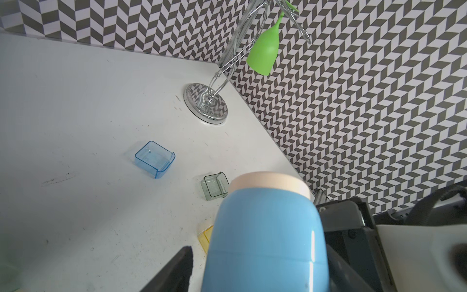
Going 0.5 m along the direction the fingers point: short of the grey tray at [214, 186] still?
Answer: no
Relative to my fingertips, how far to the side is the grey tray at [214, 186]? Answer in a sentence.
Answer: The left-right offset of the grey tray at [214, 186] with respect to the end effector is 0.08 m left.
